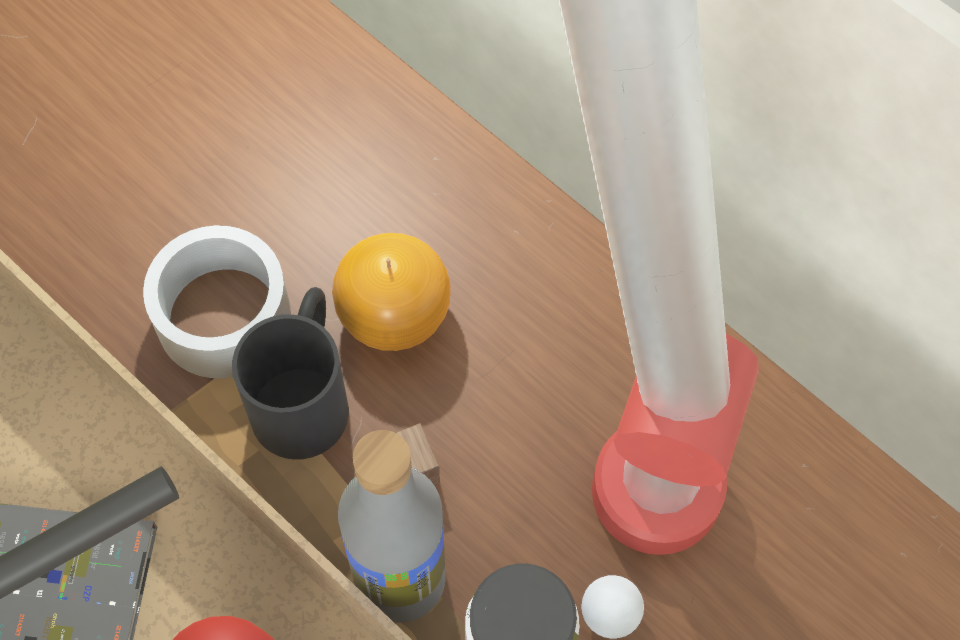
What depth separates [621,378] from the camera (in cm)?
104.8

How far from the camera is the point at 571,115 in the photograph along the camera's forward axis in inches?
50.81

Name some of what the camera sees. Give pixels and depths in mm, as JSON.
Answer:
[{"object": "bottle", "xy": [393, 529], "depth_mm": 825}]

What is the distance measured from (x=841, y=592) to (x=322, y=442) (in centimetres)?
35.7

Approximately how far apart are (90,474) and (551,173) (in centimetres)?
56.3

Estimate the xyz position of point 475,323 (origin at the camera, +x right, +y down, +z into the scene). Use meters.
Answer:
(-0.003, 0.002, 1.065)

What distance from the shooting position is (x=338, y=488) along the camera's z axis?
101.0cm

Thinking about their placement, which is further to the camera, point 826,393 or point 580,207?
point 826,393

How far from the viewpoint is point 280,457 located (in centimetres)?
101.9

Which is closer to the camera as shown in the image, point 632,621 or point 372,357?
point 632,621

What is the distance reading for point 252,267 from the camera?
3.493 feet

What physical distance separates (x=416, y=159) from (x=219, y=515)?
0.307 metres

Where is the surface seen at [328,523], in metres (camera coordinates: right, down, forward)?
(-0.101, 0.136, 1.000)

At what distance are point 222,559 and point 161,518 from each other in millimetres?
51

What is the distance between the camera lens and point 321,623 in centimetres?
97.0

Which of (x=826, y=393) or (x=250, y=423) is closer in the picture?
(x=250, y=423)

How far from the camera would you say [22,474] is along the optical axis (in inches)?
39.83

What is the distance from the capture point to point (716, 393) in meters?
0.814
